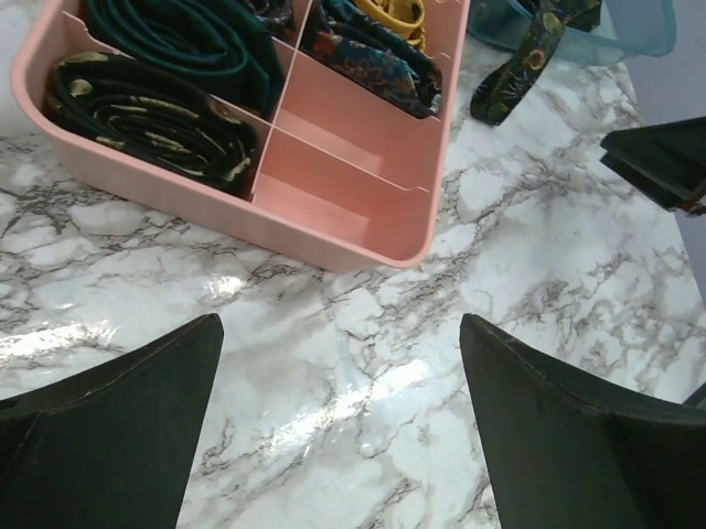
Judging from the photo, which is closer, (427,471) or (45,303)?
(45,303)

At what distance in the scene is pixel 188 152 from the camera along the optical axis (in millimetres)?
261

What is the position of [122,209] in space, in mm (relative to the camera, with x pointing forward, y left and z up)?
(277, 150, 39)

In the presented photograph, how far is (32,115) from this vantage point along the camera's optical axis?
18.8 centimetres

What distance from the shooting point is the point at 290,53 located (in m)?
0.278

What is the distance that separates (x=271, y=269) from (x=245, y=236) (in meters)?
0.038

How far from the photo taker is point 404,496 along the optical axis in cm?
34.2

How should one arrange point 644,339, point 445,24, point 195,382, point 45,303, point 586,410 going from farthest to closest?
point 644,339 > point 445,24 > point 45,303 > point 195,382 > point 586,410

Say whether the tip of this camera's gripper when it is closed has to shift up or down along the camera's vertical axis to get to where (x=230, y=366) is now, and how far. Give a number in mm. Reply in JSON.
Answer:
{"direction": "down", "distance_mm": 47}

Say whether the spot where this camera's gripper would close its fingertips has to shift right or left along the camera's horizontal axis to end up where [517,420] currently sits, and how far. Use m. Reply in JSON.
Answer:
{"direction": "right", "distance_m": 0.043}

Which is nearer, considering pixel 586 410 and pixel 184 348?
pixel 586 410

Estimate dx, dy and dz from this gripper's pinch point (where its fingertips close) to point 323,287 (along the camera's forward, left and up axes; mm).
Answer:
(189, 19, 5)

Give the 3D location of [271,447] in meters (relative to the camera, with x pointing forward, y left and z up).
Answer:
(0.298, 0.058, -0.124)

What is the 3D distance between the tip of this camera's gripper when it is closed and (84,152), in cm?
15.4

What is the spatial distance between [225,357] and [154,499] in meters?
0.196

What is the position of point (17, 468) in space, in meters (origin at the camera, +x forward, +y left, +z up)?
(0.061, 0.049, -0.029)

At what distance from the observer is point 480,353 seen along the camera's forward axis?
126 millimetres

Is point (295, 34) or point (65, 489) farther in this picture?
point (295, 34)

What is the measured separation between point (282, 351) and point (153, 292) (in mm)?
96

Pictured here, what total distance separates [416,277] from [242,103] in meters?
0.201

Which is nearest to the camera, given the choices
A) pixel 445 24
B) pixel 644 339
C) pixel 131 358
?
pixel 131 358

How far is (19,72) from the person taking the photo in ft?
0.618

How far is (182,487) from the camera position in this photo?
11.8cm

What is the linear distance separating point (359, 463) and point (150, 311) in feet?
0.617

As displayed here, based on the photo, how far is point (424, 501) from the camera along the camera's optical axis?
350 mm

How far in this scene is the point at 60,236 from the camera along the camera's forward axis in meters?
0.258

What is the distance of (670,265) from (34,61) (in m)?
0.727
